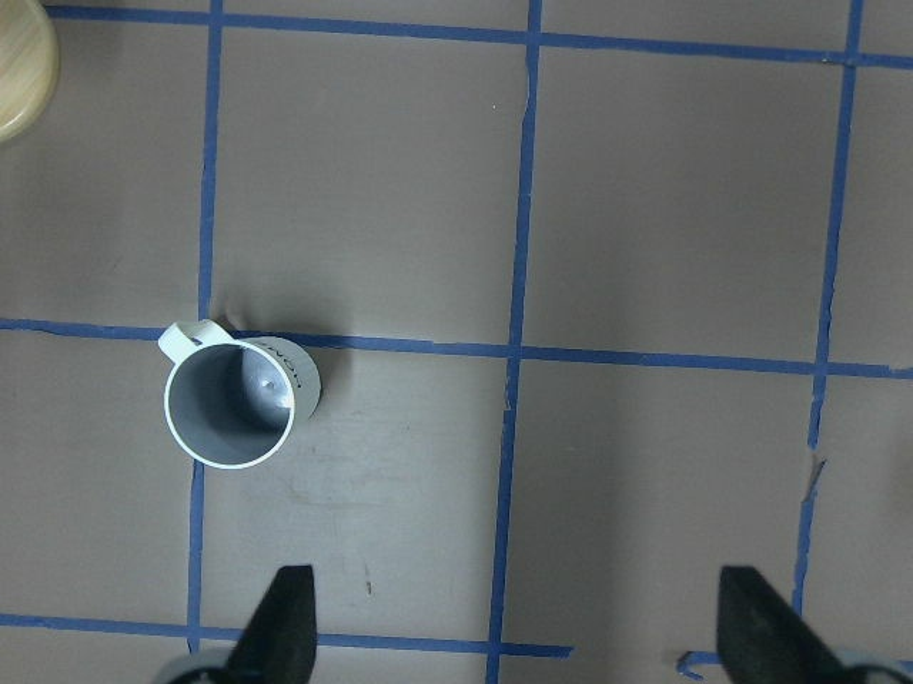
Would lining up on the cup located at (238, 395) mean heading right? Reply YES or NO.
=> NO
What's the forward offset of the cup located at (238, 395) from the fingertips along the tool axis?
=> about 36.0 centimetres
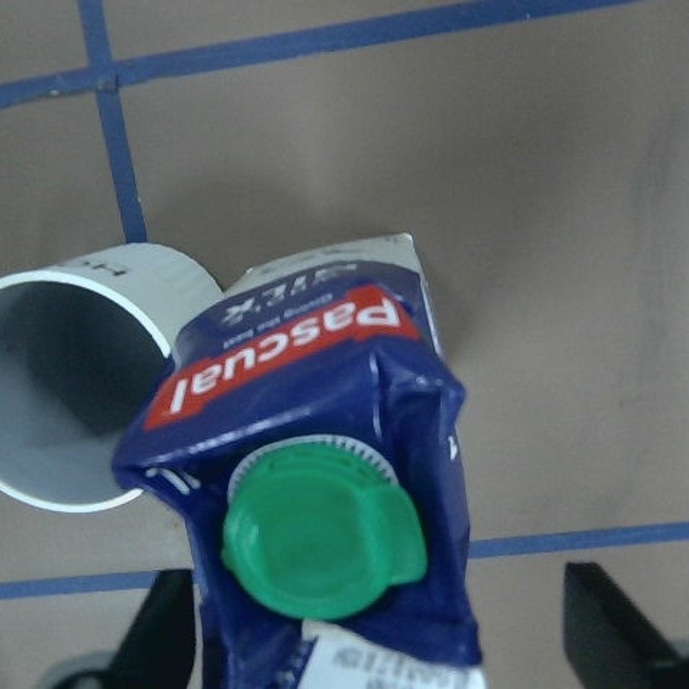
Would lining up on the cup mean heading right? Reply YES or NO.
=> NO
What's the forward offset of the cup from the fingertips along the tool axis?
=> about 12.6 centimetres
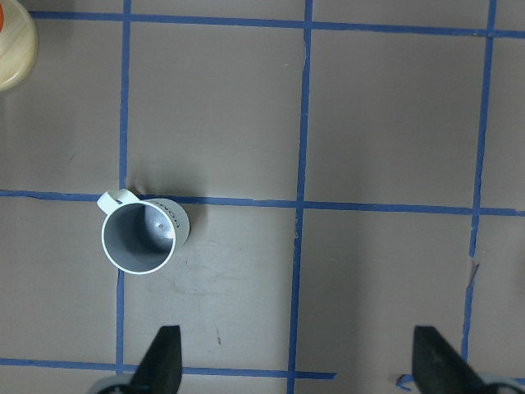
Would lining up on the cup located at (143, 230) mean heading right? Reply YES or NO.
=> NO
What's the forward offset of the cup located at (143, 230) from the fingertips along the tool axis?
=> about 36.4 centimetres
